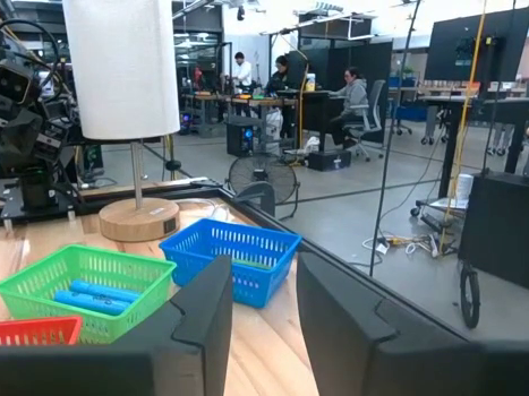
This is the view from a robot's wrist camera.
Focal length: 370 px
what's the in-plane offset to the red basket at <47, 332> from the tool tip's line
(A) 16.7 cm left, 15.3 cm down (B) 16.7 cm left, 15.3 cm up (C) 16.7 cm right, 15.3 cm down (D) 16.7 cm right, 15.3 cm up
Answer:
A
what's the in-plane offset to the blue marker at <122, 294> from the tool tip's line
(A) 13.5 cm right, 18.7 cm up (B) 13.5 cm left, 18.7 cm up (C) 13.5 cm right, 18.7 cm down (D) 13.5 cm left, 18.7 cm down
Answer:
D
what's the in-plane offset to the green basket at <114, 269> from the tool tip's line
(A) 15.1 cm left, 17.1 cm up (B) 15.1 cm right, 17.1 cm down (C) 15.1 cm left, 17.1 cm down (D) 15.1 cm right, 17.1 cm up
Answer:
C
Depth reading at the green basket at <114, 269>?
(A) 43.9 cm (B) 87.6 cm
Answer:
A
What is the Euclidean distance from the gripper fingertips to the blue basket at <258, 247>?
(A) 28.4 cm (B) 57.1 cm (C) 40.2 cm
Answer:
C
How far does the hand need to go straight ahead to be even with the red basket at <47, 332>?
(A) 88.4 cm (B) 49.5 cm (C) 15.5 cm (D) 27.7 cm
Answer:
C
Would moving the gripper 42 cm in its pointing direction leave it still before the blue marker at <122, 294>?
(A) Yes (B) No
Answer:
B
